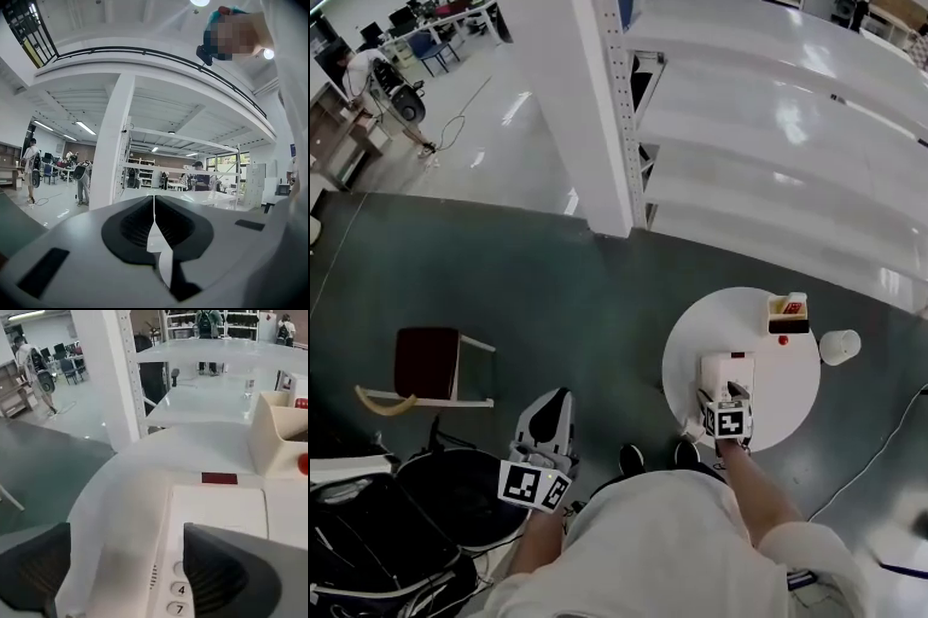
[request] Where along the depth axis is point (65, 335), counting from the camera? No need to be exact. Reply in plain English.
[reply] About 14 ft from the camera.
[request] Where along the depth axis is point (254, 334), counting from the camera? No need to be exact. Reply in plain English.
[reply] About 12 ft from the camera.
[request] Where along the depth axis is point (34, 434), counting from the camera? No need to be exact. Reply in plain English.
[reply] About 6 ft from the camera.
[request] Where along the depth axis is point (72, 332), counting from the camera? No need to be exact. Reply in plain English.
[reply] About 14 ft from the camera.
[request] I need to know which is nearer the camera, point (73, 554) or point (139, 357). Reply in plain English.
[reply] point (73, 554)
